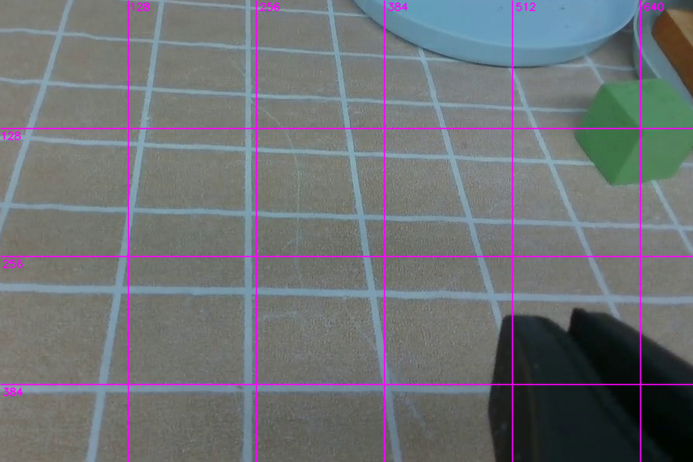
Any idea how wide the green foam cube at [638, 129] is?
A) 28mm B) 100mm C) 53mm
C
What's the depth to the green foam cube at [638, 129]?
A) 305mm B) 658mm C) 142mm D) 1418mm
A
